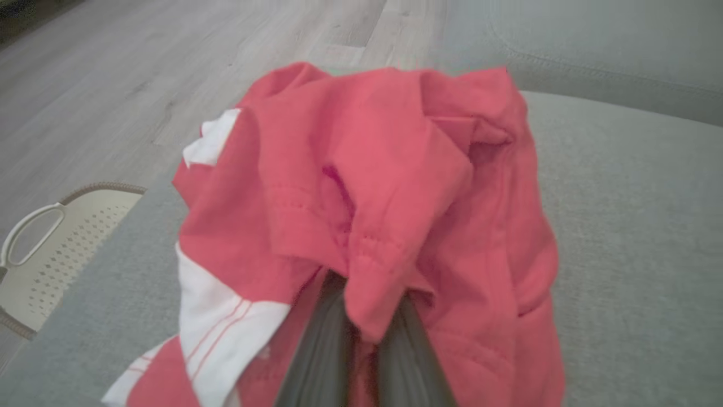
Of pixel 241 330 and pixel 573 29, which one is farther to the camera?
pixel 573 29

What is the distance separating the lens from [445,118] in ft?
0.307

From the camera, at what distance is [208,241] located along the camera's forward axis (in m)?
0.103

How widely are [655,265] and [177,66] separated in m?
1.241

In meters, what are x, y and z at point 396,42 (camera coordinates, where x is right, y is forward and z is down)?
(0.130, 1.015, -0.644)

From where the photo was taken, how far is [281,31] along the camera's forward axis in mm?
1053

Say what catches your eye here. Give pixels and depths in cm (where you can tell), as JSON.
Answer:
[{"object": "garment", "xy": [396, 186], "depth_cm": 7.4}, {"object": "perforated cream basket", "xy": [51, 248]}]

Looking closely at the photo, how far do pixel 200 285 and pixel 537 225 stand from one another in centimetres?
12.4

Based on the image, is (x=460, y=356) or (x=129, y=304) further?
(x=129, y=304)

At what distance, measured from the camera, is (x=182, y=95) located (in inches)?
32.87

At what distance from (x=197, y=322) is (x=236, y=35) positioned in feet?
4.154

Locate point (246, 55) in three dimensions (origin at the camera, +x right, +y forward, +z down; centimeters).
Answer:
(-40.5, 95.6, -56.5)

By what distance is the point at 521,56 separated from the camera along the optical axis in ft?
1.131

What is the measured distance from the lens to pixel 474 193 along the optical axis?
10.1 cm

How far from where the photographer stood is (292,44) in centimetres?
100.0

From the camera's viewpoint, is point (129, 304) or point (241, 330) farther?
point (129, 304)

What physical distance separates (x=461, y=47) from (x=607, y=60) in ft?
0.665

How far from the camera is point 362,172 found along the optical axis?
7.9cm
